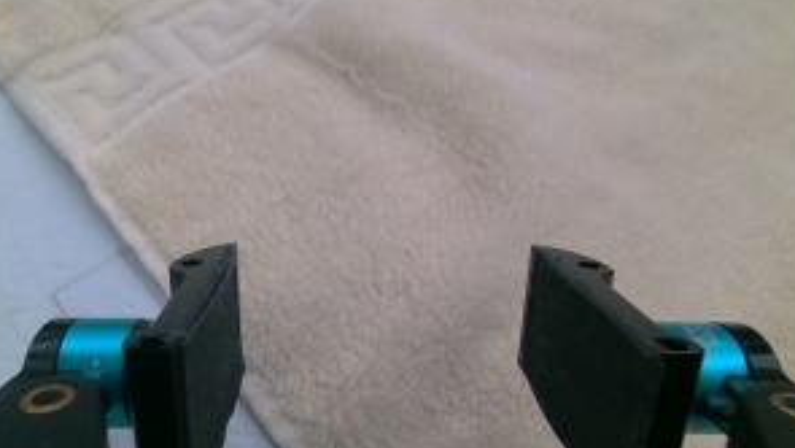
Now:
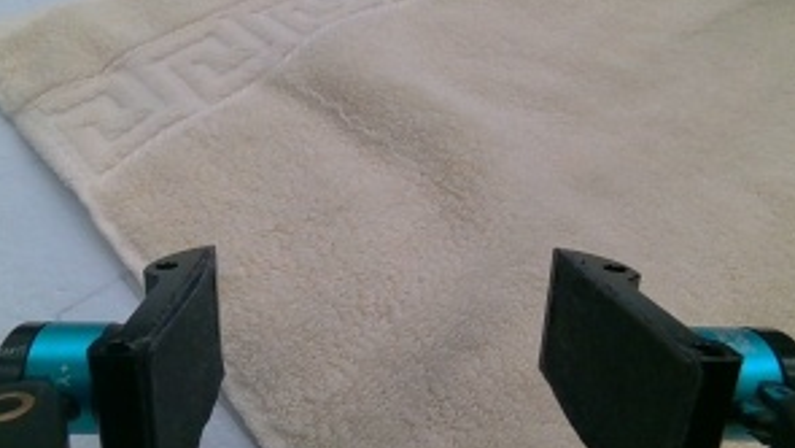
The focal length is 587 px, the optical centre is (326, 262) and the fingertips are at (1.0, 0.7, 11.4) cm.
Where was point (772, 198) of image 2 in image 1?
out of view
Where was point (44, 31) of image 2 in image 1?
out of view
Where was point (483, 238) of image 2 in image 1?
[508, 209]
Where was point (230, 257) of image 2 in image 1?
[235, 232]
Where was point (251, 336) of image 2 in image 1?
[259, 315]
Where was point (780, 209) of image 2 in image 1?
out of view
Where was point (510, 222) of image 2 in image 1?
[537, 191]
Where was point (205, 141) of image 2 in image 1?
[208, 108]
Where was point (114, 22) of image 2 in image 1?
out of view
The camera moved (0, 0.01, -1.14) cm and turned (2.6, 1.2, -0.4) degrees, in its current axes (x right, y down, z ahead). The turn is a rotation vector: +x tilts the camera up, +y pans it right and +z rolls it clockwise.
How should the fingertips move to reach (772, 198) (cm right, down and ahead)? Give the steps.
In image 1: out of view, so can't triangulate
Depth ≈ 19.1 cm
Right of the camera ≈ 14.7 cm
Down from the camera ≈ -2.1 cm
Offset = (right, down, depth) - fingertips = (14.7, -2.1, 19.1) - (1.0, 0.7, 11.4) = (13.7, -2.8, 7.7) cm
Is that point where the fingertips would close? no
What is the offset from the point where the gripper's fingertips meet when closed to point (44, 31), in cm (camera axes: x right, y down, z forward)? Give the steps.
In image 1: out of view, so can't triangulate
Depth ≈ 22.7 cm
Right of the camera = (x - centre x) × depth / focal length = (44 - 326) × 22.7 / 587 = -10.9 cm
Down from the camera = (y - centre y) × depth / focal length = (31 - 262) × 22.7 / 587 = -8.9 cm
Offset = (right, down, depth) - fingertips = (-10.9, -8.9, 22.7) - (1.0, 0.7, 11.4) = (-11.9, -9.6, 11.3) cm
Is that point where the fingertips would close? no
